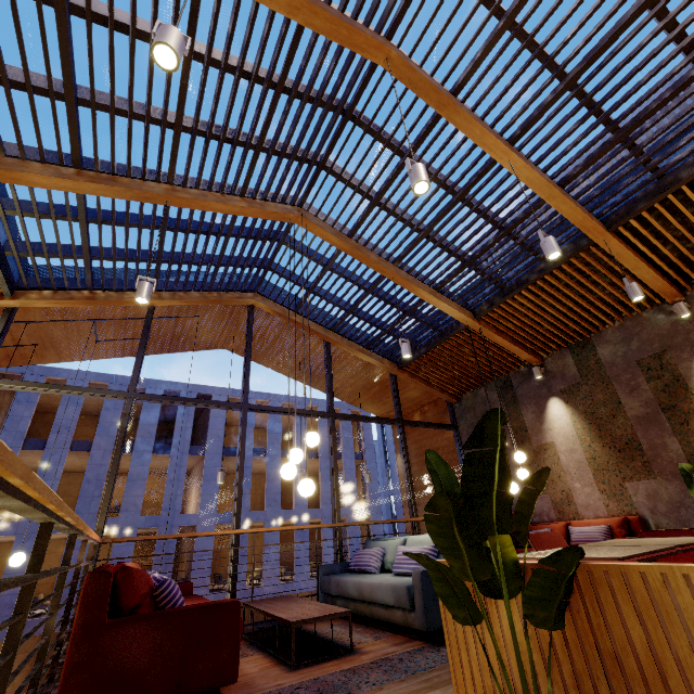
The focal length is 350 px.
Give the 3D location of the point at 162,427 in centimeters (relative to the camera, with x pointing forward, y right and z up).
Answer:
(2766, -1474, -644)

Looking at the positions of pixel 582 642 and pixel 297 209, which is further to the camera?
pixel 297 209

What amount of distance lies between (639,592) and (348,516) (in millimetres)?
26222

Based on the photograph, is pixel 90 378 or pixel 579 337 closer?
pixel 579 337

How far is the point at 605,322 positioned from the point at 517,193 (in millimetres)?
3621

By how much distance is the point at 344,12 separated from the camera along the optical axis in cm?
377

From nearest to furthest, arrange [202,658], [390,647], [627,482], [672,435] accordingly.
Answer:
[202,658], [390,647], [672,435], [627,482]

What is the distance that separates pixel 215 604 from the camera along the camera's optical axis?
257 centimetres

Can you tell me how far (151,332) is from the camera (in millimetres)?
8438

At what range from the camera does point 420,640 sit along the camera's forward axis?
3.39 m

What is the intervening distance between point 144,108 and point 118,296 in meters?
3.59

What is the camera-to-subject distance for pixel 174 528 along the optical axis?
19453 millimetres

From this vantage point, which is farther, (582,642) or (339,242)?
(339,242)

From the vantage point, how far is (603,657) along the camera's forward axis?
3.87ft

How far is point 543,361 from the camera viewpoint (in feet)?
26.2

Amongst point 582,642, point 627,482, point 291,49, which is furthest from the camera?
point 627,482

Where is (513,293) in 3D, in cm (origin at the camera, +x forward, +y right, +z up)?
(666, 320, 103)

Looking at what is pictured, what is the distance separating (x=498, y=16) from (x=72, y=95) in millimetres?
4726

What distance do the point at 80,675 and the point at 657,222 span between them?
26.2 ft

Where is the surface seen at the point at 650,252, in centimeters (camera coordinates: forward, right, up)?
(557, 486, 152)

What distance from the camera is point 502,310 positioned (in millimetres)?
7191

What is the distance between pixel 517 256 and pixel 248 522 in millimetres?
21513

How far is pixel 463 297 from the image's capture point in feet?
25.6
